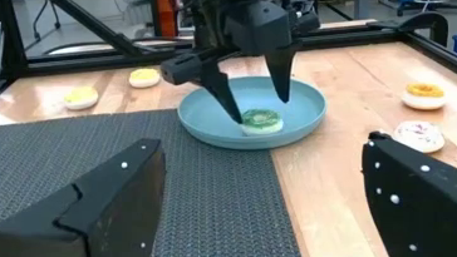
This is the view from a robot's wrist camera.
Prompt: How deep is the green donut at (259, 117) relative to the fingertips, in the gripper's pointing direction? Measure in mm. No need to be exact.
Response: 345 mm.

